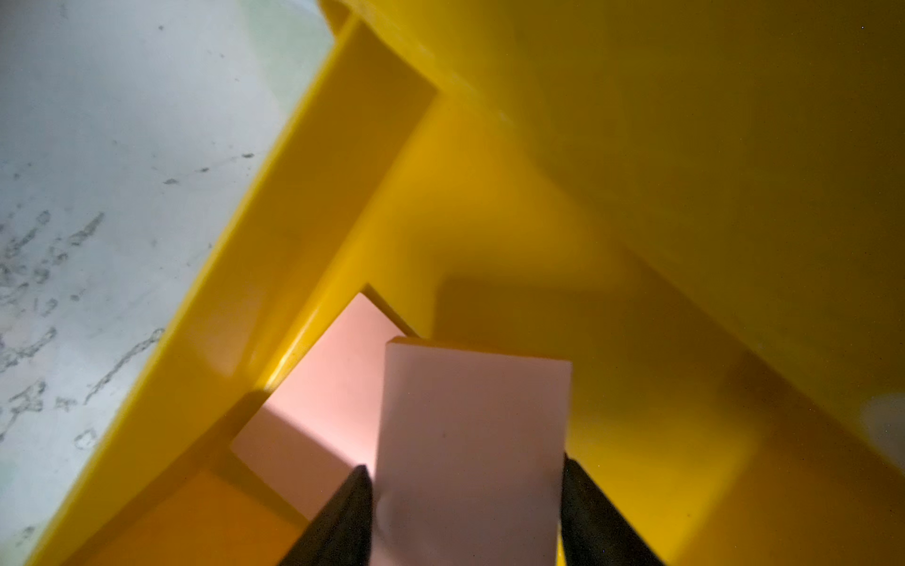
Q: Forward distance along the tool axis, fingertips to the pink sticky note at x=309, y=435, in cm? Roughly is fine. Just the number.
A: 3
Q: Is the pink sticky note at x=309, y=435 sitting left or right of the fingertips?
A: left
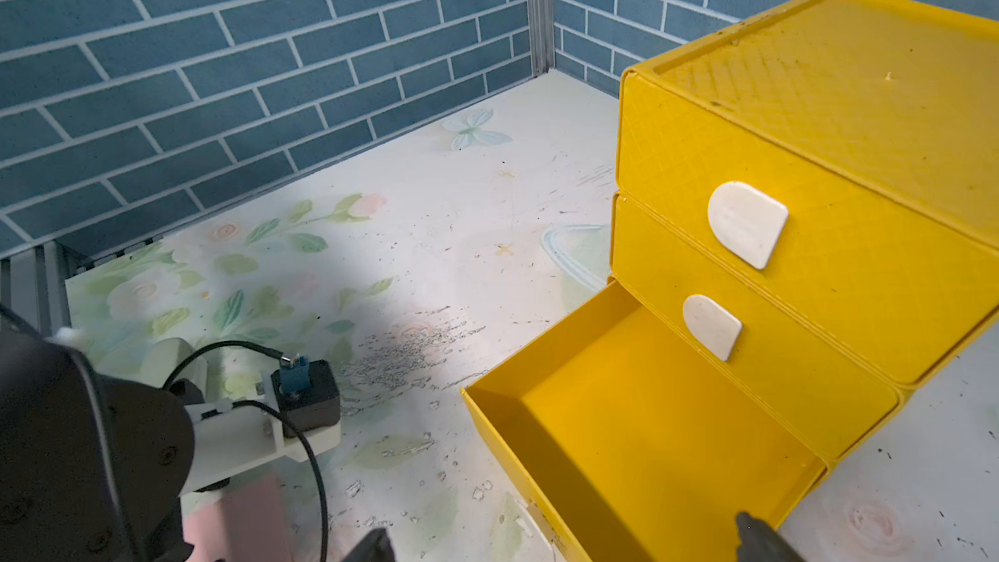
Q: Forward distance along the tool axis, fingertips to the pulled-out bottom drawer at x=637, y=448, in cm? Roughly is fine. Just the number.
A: 18
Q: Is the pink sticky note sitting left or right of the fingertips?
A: left
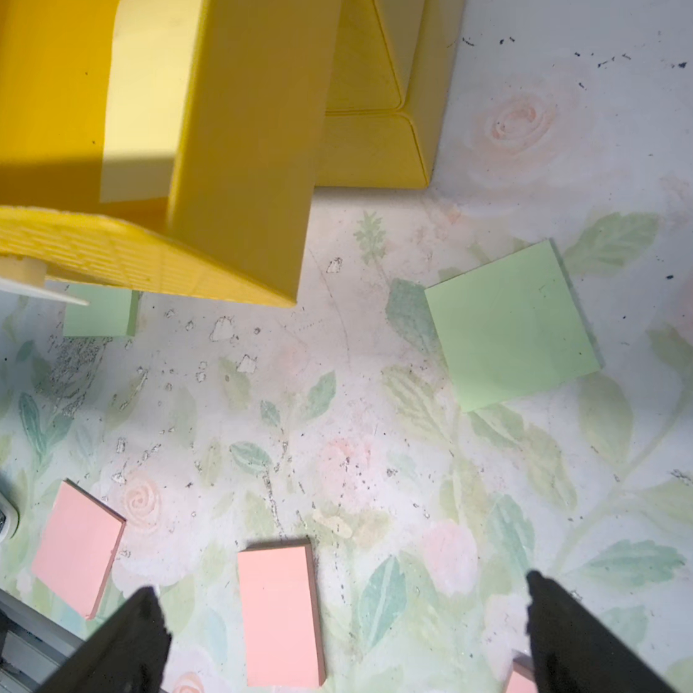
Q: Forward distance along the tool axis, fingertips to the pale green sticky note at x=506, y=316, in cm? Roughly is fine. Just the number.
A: 18
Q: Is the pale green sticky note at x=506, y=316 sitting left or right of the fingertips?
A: right
